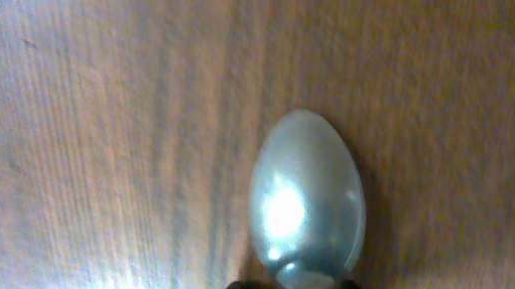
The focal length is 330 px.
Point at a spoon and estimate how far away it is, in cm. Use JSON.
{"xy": [307, 197], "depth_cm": 8.1}
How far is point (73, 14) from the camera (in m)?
0.078
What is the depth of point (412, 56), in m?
0.083
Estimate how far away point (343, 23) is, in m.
0.081
